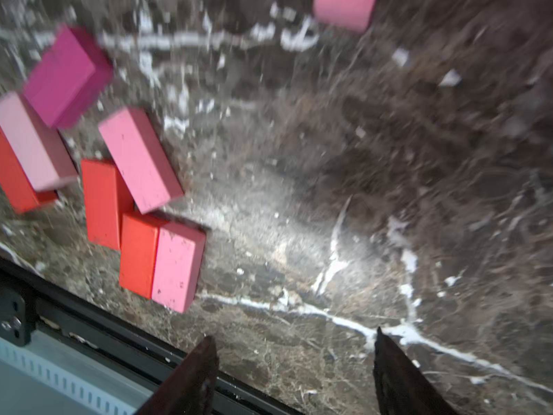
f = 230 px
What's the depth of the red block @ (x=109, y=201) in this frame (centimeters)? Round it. 17 cm
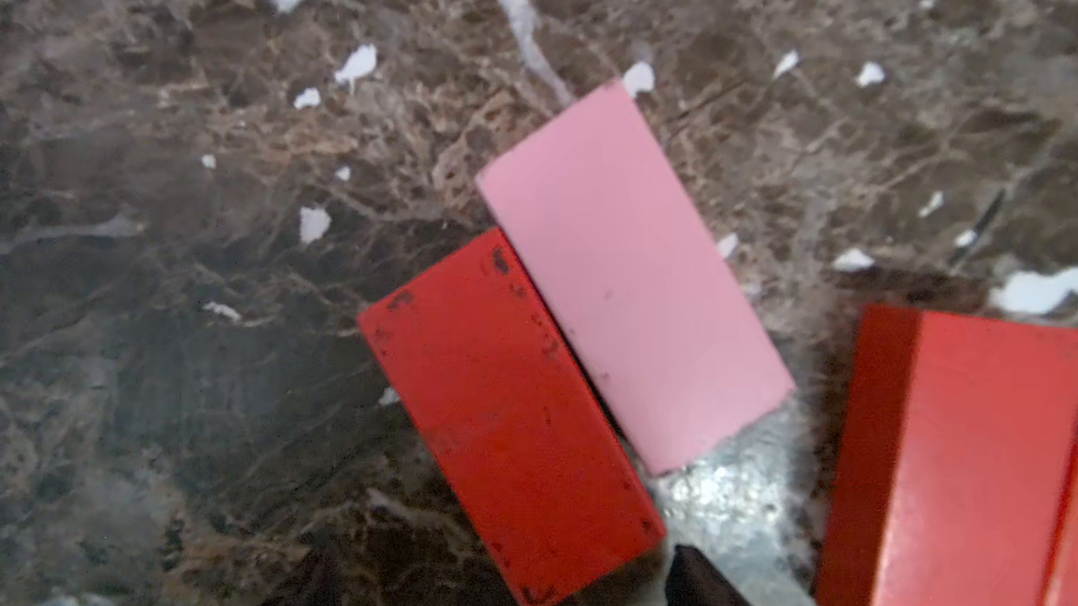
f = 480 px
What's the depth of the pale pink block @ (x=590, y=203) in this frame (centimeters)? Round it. 8 cm
